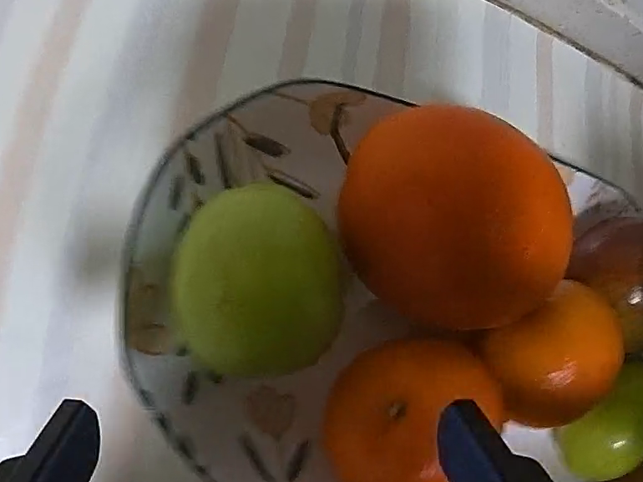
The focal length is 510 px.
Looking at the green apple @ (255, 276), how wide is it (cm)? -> Around 5.0 cm across.
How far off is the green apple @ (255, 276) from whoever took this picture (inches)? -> The depth is 5.5 in.
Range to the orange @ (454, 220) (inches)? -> 5.4 in or so.
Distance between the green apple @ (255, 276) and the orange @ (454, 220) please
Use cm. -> 5.9 cm or so.
